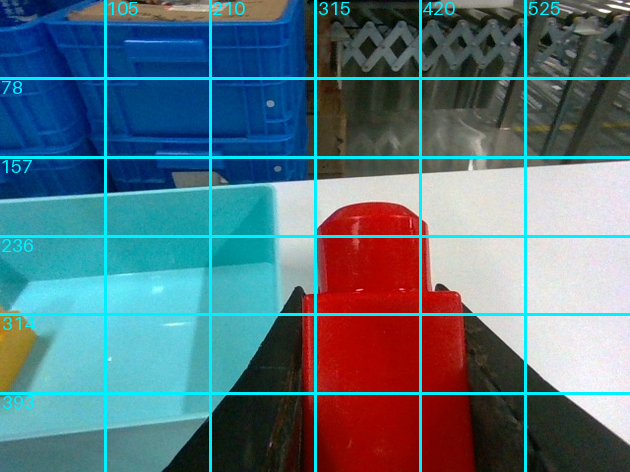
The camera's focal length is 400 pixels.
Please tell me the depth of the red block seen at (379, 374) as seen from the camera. roughly 75 mm
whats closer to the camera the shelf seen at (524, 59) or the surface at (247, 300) the surface at (247, 300)
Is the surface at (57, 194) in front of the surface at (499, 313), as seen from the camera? no
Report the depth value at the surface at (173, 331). roughly 380 mm
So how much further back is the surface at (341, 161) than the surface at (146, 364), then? roughly 745 mm
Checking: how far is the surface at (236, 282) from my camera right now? roughly 426 mm
